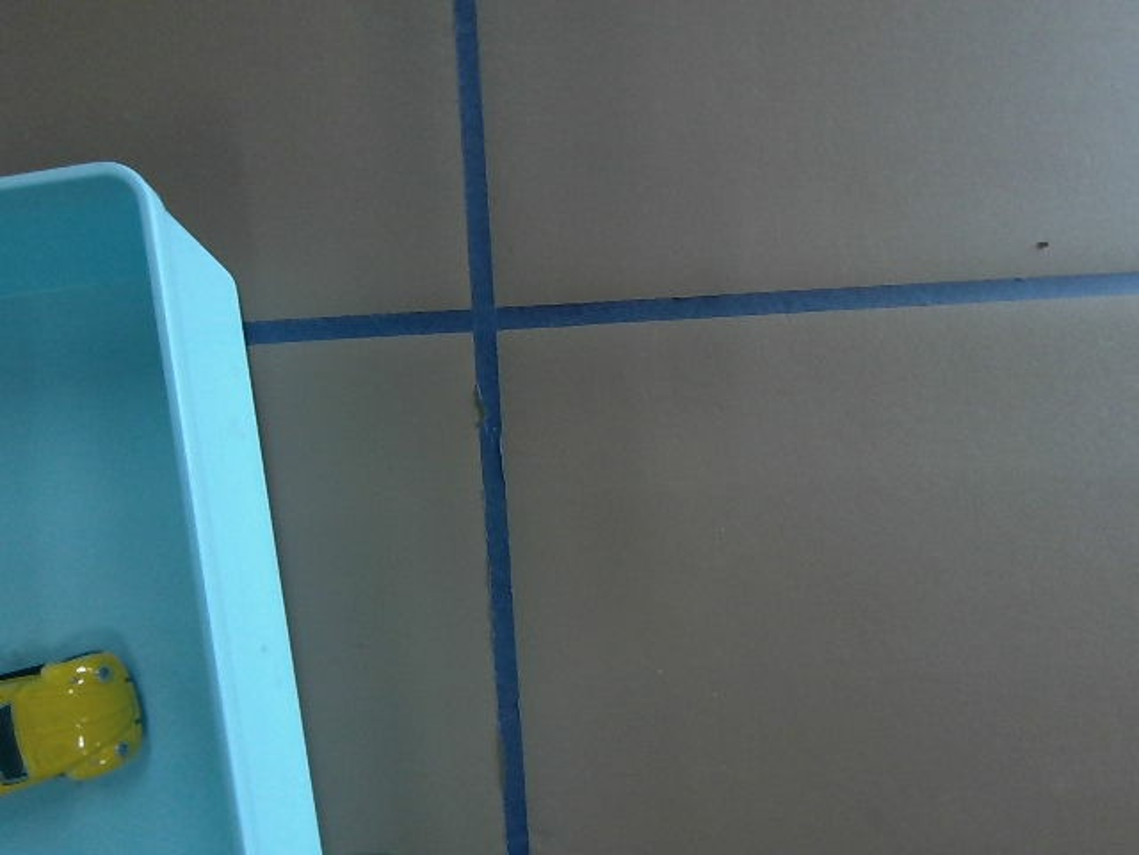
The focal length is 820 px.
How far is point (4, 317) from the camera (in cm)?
35.3
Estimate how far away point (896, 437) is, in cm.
37.6
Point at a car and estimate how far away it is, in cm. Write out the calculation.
Location: (73, 711)
Opposite edges: (53, 664), (76, 779)
Size in the image = √((76 − 53)² + (779 − 664)²) = 117 px
Physical size ≈ 4.7 cm
Depth = focal length × physical size ÷ size in the image = 820 × 4.7 ÷ 117 = 32.9 cm
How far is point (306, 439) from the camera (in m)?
0.361
